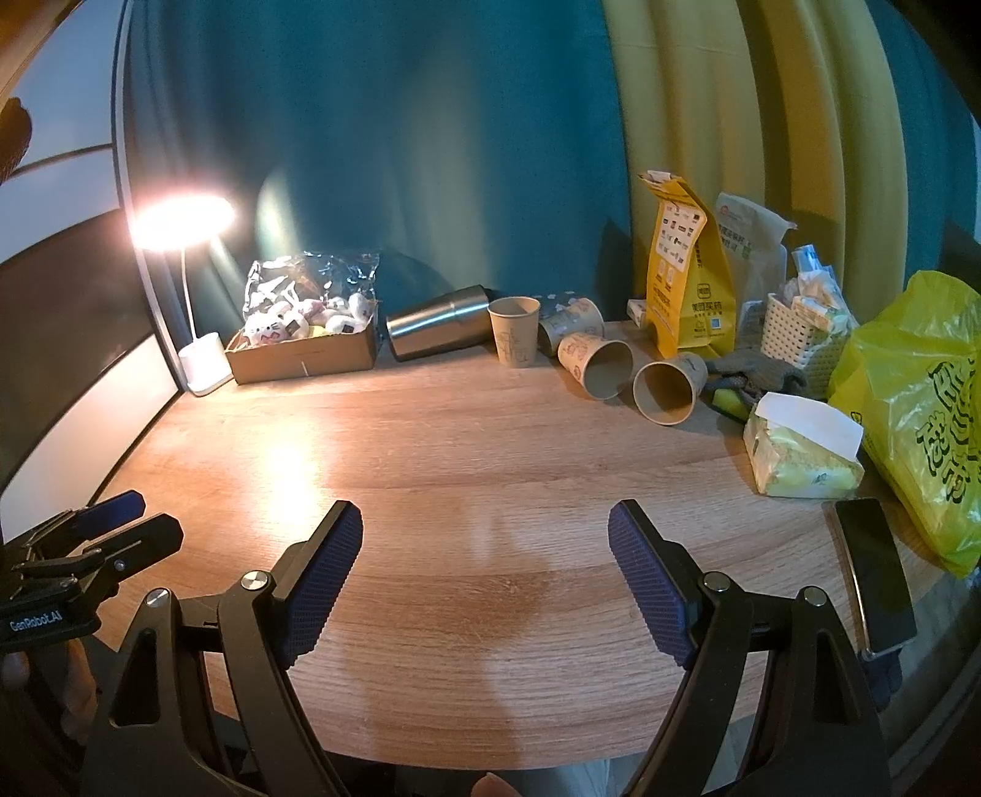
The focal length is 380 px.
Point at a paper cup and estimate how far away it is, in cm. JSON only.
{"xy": [509, 319], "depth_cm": 47.5}
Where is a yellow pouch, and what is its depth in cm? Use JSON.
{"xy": [690, 283], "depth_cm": 40.3}
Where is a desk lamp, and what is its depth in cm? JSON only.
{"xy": [185, 219], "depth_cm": 40.9}
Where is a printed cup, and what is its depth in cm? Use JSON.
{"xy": [669, 385], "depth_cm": 40.6}
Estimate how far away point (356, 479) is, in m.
0.360
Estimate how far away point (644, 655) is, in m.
0.194
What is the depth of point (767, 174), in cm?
43.3
